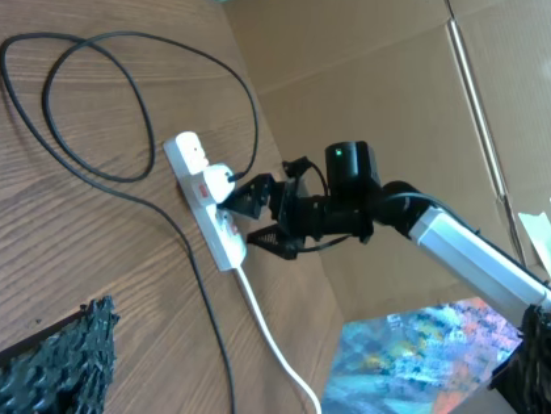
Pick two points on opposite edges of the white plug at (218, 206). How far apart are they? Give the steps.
Physical size ≈ 20.2 cm
Edges: (184, 133), (243, 259)
Size in the image = √((243 − 184)² + (259 − 133)²) = 139 px
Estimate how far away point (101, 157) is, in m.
0.472
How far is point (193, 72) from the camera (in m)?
0.719
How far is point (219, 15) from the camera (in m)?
0.890
